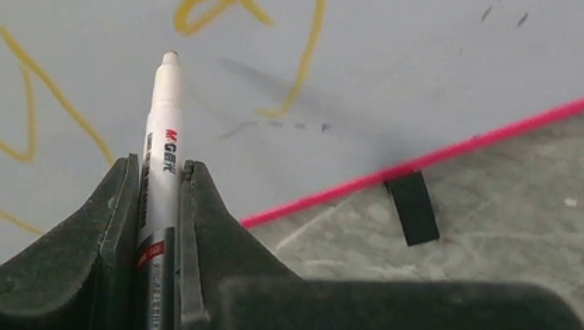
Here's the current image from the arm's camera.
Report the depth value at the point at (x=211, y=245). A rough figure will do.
9 centimeters

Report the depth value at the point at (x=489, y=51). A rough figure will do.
22 centimeters

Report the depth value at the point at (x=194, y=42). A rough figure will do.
19 centimeters

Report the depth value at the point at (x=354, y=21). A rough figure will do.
20 centimeters

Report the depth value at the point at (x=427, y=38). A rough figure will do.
21 centimeters

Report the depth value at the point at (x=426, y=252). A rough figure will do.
27 centimeters

